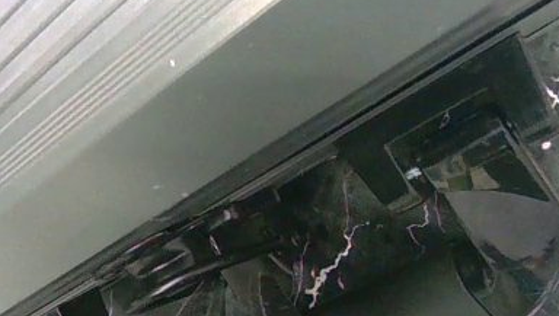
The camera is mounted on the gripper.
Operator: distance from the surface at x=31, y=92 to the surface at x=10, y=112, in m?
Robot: 0.005 meters.
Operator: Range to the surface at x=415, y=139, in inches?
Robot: 4.6 inches.
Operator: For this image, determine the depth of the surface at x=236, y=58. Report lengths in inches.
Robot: 3.0 inches.
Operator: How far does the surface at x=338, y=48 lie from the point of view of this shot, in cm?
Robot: 7.7 centimeters.
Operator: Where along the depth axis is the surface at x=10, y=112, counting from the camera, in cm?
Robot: 8.8 centimeters.
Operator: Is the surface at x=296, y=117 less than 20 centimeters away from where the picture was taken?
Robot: Yes.
